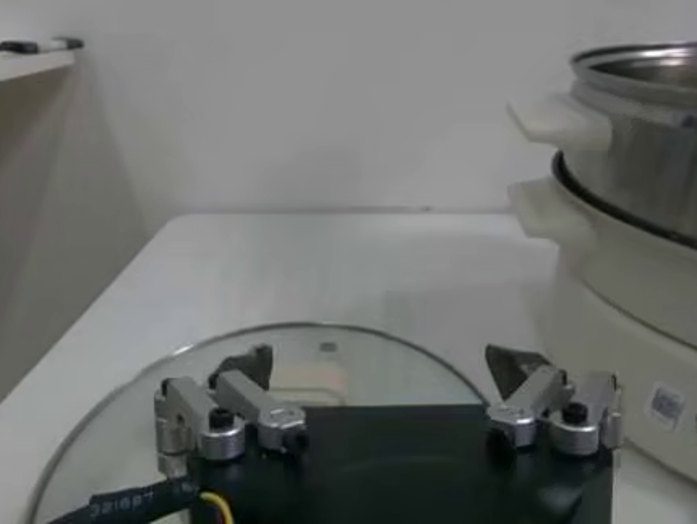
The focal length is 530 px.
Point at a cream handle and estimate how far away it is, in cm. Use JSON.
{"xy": [563, 125], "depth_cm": 29.9}
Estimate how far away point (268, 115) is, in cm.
64.8
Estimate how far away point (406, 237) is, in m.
0.618
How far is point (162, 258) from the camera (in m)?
0.587
